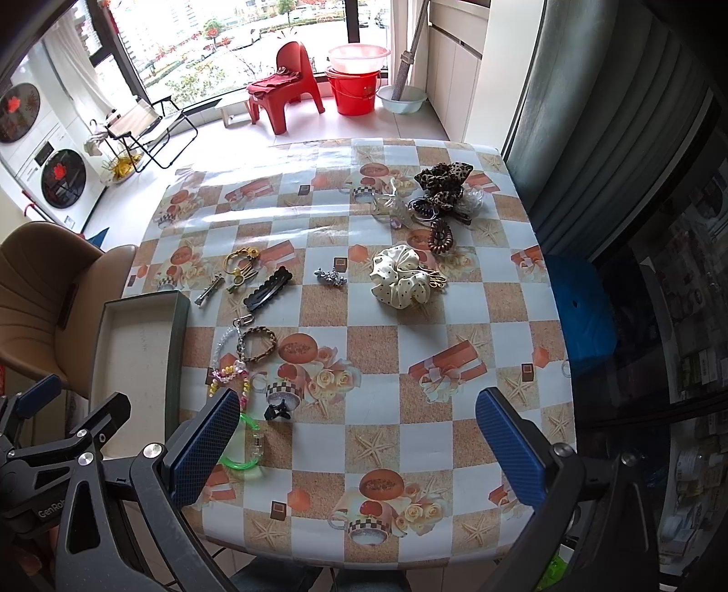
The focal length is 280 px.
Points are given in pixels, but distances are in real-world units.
d(pixel column 460, row 361, pixel column 300, row 487): 26.0 centimeters
measured depth of pixel column 174, row 120: 134.2 centimeters
distance camera to pixel column 566, row 402: 30.4 centimeters
